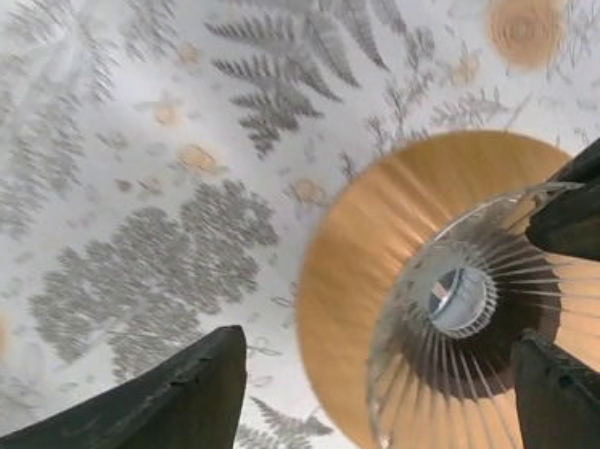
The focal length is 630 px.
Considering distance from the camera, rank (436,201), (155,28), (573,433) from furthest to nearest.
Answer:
(155,28) → (436,201) → (573,433)

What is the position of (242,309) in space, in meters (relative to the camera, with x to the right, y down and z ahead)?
(-0.030, 0.046, 0.340)

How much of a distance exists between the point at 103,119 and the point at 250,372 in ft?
0.492

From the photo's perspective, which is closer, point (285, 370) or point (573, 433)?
point (573, 433)

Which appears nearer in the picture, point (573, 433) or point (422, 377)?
point (573, 433)

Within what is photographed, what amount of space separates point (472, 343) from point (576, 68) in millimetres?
211

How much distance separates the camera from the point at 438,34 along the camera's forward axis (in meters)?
0.342

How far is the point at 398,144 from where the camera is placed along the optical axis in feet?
1.123

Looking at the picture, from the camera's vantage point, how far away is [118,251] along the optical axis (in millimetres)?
335

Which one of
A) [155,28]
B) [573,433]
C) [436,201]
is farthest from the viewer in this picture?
[155,28]

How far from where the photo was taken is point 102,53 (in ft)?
1.083

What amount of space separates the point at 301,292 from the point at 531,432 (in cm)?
9.4

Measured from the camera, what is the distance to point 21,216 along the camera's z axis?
331 mm

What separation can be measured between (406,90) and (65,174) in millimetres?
181

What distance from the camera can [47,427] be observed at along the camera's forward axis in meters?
0.090

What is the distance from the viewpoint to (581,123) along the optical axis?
35.0cm

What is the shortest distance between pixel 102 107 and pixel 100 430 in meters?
0.269

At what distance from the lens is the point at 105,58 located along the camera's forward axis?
1.084ft

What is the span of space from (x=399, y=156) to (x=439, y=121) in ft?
0.515

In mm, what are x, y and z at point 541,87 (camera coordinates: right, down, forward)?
(137, -78, 347)

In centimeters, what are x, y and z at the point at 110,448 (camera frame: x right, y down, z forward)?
(-2.3, 2.8, 8.0)

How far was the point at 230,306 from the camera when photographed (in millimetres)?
340
